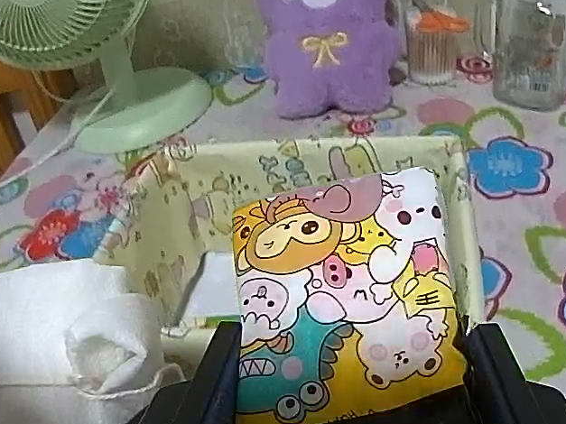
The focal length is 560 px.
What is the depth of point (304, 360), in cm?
10.4
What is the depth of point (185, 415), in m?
0.084
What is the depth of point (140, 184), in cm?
32.0
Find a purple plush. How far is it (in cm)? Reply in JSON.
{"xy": [329, 52], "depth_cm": 52.7}
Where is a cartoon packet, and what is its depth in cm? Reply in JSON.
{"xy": [354, 415], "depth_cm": 9.7}
